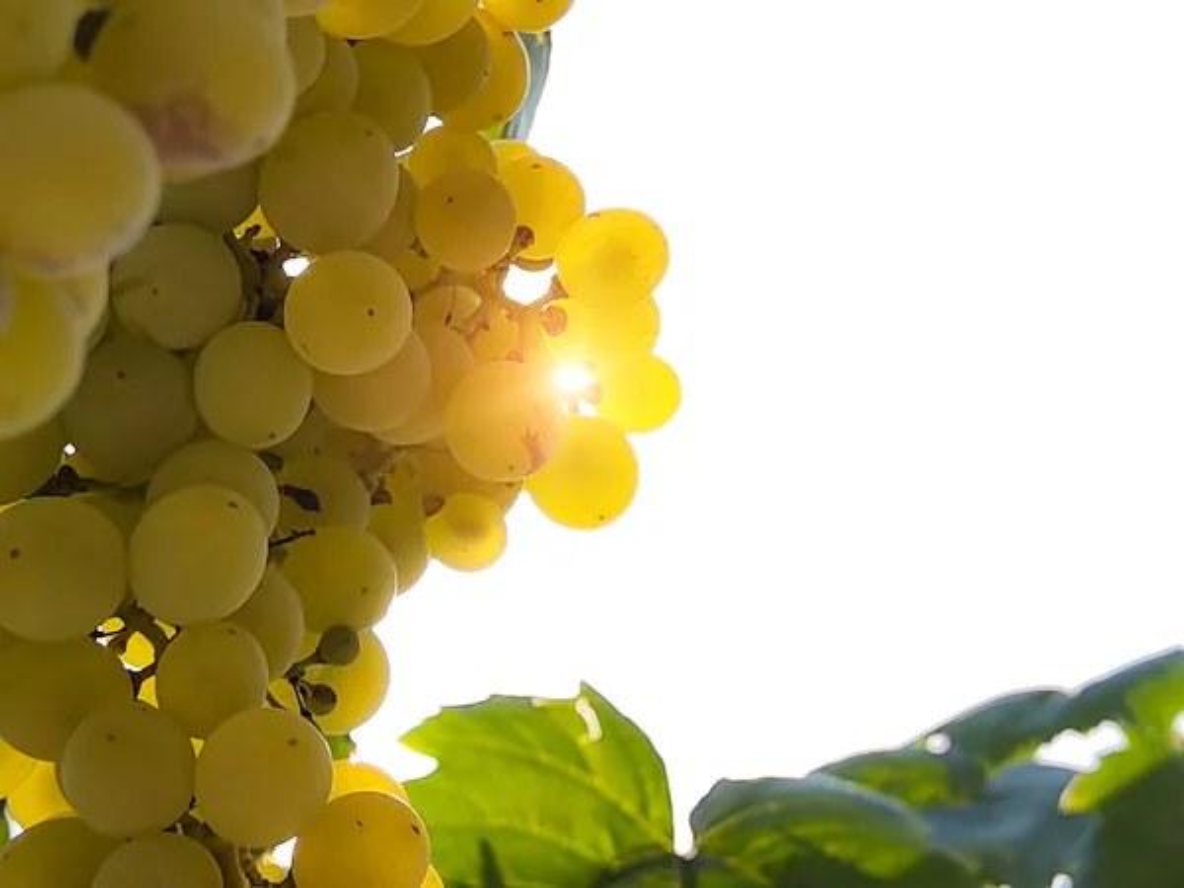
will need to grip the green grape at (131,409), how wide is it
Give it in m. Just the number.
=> 0.016
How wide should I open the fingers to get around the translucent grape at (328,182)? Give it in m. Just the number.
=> 0.017
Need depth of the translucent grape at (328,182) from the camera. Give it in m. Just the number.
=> 0.253
